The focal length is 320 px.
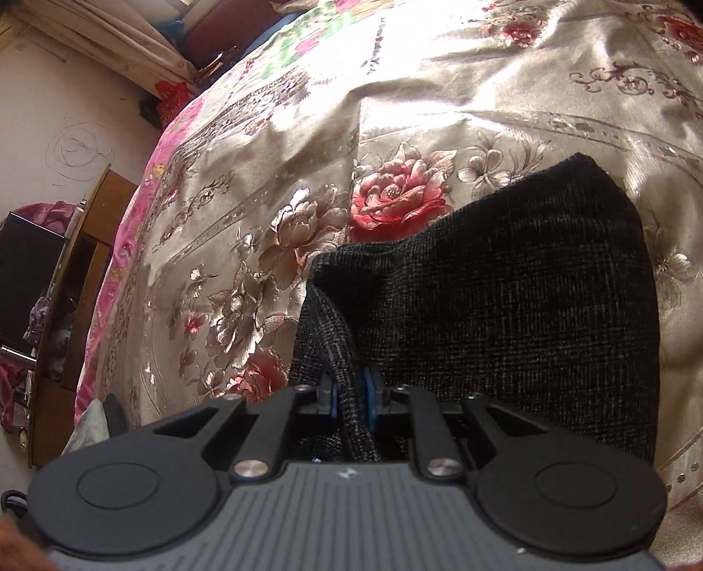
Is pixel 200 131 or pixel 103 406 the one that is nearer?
pixel 103 406

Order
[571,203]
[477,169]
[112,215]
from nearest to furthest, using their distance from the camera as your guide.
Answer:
[571,203] < [477,169] < [112,215]

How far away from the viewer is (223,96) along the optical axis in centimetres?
74.3

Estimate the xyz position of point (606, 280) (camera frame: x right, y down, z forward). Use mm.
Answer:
(112, -7, 108)

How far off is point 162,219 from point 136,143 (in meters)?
1.798

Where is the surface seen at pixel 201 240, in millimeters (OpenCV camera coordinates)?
(-205, -79, 421)

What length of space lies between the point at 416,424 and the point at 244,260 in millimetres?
312

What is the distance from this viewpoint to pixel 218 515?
42 mm

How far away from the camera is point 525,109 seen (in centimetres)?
21.6

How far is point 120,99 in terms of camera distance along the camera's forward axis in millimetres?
1545

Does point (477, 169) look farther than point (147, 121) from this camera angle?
No

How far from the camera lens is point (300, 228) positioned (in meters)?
0.313

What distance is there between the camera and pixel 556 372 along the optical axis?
0.370ft

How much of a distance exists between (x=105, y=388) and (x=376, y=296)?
66.9 centimetres

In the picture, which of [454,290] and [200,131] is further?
[200,131]

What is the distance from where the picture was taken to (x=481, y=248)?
13.0 cm

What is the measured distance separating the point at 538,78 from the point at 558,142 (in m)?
0.100

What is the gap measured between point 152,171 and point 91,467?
1.036 meters

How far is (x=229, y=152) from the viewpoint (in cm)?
47.6

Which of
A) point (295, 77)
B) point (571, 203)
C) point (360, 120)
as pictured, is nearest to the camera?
point (571, 203)

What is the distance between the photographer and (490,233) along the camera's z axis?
12.8 cm

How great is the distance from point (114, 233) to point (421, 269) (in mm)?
1439

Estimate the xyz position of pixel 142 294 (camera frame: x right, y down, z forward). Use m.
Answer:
(-0.328, -0.004, 0.448)
